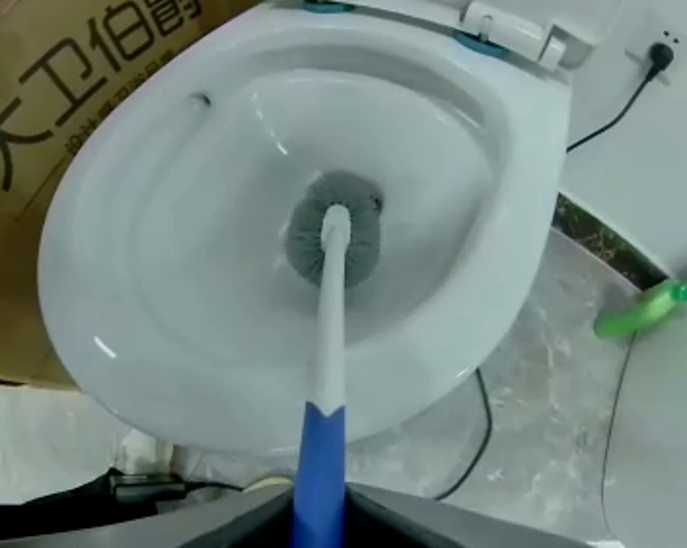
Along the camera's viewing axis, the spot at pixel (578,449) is 42 centimetres out.
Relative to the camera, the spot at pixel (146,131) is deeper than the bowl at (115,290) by 5 centimetres.
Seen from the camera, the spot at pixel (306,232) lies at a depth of 21 centimetres.
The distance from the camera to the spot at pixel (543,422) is 44 centimetres.
